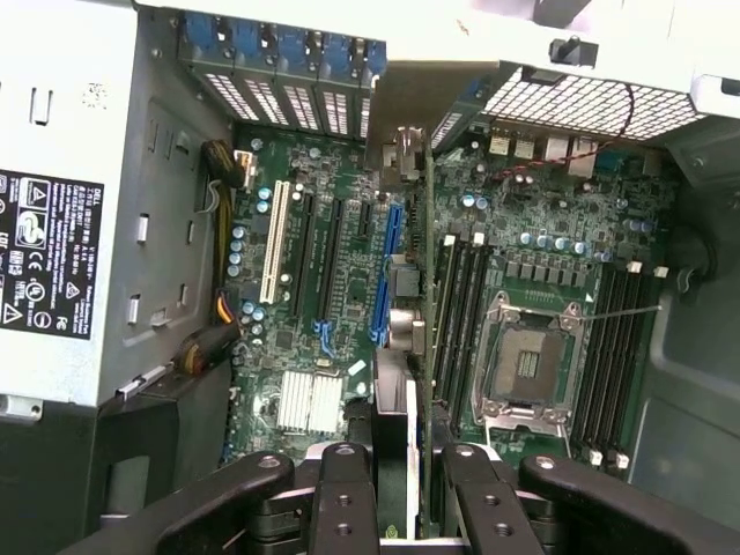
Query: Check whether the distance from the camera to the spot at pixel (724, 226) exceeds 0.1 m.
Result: yes
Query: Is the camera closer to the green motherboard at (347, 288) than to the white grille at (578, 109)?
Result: no
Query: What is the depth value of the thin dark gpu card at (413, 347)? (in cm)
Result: about 13.2 cm
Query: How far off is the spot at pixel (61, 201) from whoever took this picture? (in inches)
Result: about 7.2 in
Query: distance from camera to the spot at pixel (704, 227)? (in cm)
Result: about 31.0 cm
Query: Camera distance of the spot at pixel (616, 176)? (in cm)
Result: about 33.5 cm
